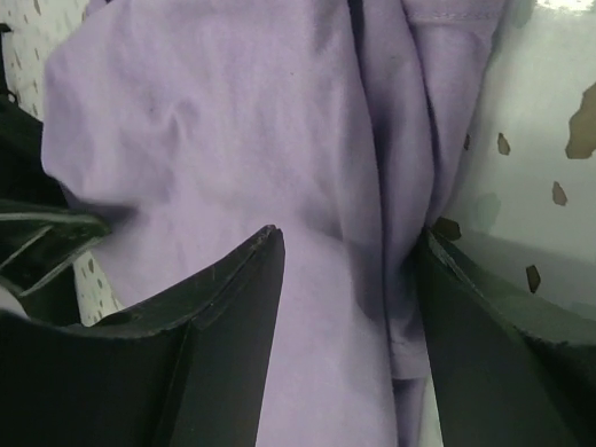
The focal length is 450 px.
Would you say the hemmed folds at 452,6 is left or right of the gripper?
right

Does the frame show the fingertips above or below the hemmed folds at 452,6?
below

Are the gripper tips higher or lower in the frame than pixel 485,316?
higher

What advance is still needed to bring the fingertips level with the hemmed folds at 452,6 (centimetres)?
2.6 centimetres

